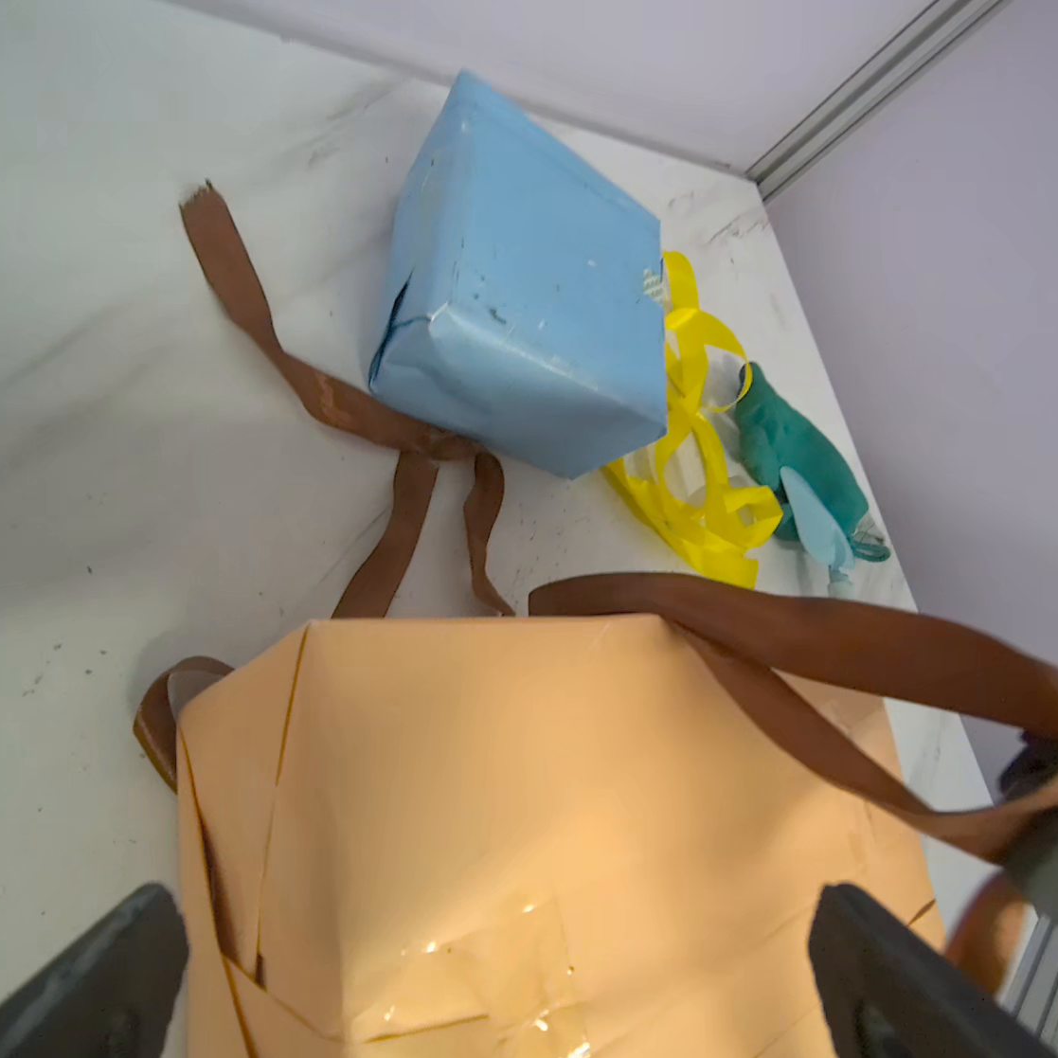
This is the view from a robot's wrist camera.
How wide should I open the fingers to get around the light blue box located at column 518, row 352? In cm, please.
14.2 cm
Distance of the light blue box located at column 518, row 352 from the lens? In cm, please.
27.3 cm
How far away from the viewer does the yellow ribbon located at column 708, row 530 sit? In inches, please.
16.7 in
